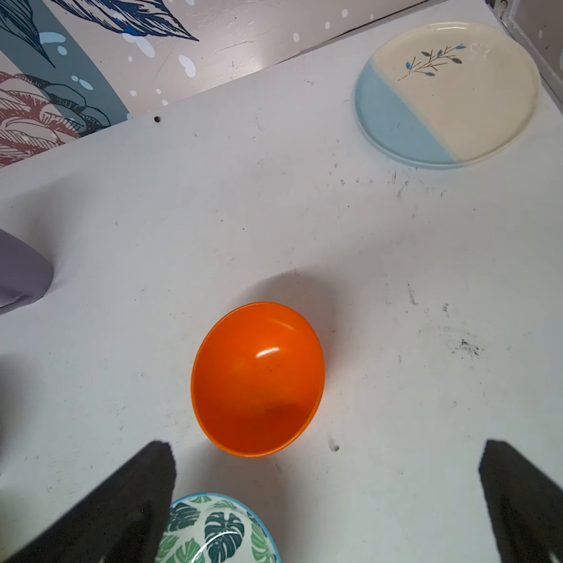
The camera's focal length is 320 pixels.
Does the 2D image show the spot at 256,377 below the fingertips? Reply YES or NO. NO
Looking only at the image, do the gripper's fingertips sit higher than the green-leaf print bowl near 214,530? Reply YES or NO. YES
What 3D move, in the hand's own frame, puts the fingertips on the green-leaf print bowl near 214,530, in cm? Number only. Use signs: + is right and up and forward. [-9.3, -20.2, 8.3]
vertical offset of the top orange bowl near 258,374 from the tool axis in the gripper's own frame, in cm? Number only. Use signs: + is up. -12.1
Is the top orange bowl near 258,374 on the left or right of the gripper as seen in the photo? left
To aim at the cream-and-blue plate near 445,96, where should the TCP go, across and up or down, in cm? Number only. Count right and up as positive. [14.0, 10.0]
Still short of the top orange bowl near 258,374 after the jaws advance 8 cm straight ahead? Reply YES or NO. YES
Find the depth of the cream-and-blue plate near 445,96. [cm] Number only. 37.7
